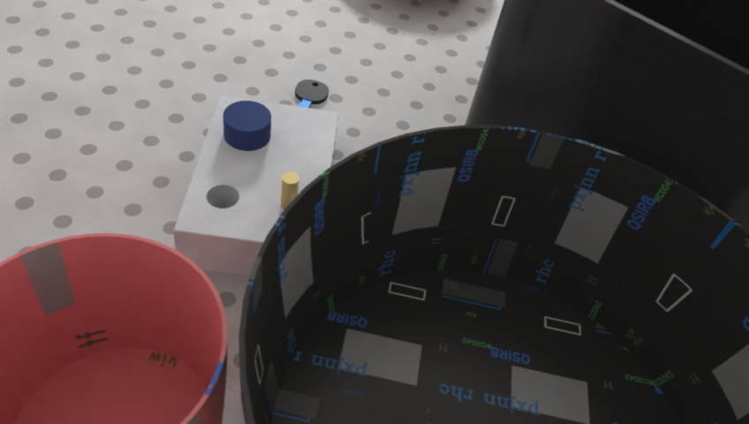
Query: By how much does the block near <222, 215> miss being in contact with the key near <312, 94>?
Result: Around 11 mm.
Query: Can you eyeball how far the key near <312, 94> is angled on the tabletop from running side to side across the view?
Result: Around 75°.
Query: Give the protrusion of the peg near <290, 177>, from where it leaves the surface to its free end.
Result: Around 18 mm.
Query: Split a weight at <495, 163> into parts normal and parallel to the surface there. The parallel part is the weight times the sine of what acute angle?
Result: Around 87°.
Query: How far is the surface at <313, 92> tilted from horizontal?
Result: Around 0°.
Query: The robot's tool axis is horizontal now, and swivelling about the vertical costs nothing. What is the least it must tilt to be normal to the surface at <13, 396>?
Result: Around 4°.
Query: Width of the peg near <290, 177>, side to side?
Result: Around 8 mm.
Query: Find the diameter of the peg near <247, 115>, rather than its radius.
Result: Around 24 mm.
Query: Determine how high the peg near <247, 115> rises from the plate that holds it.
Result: Around 13 mm.
